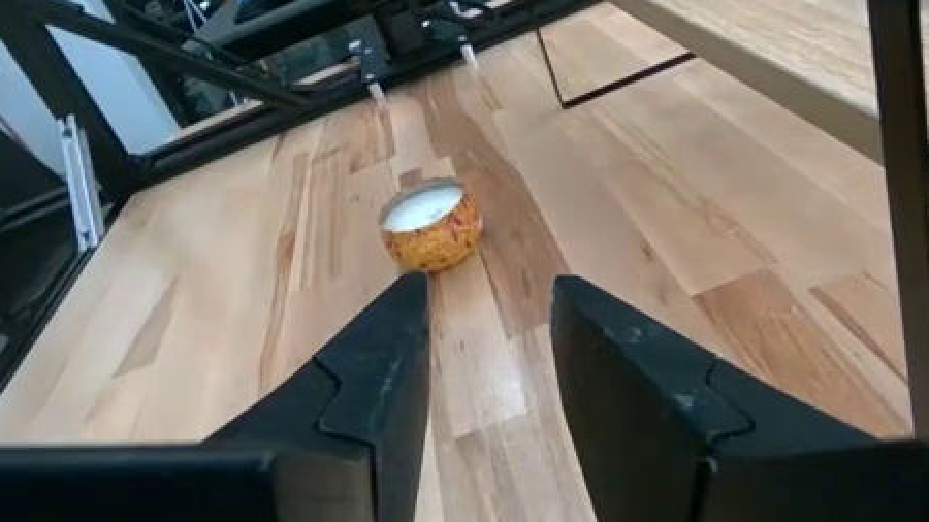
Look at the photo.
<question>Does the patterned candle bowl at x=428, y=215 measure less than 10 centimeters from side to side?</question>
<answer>yes</answer>
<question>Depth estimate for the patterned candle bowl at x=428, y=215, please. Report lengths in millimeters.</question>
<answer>The patterned candle bowl at x=428, y=215 appears at a camera distance of 400 millimeters.</answer>
